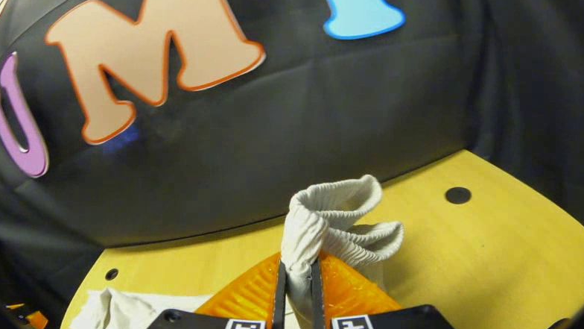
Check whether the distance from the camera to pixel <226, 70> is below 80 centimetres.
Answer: yes
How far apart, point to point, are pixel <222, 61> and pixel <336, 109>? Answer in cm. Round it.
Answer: ~20 centimetres
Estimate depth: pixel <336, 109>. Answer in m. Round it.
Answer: ~0.38 metres
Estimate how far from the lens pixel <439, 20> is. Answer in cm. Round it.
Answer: ~32 centimetres
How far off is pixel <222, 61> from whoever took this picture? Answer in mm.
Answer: ~310 millimetres
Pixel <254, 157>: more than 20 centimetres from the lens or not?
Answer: yes
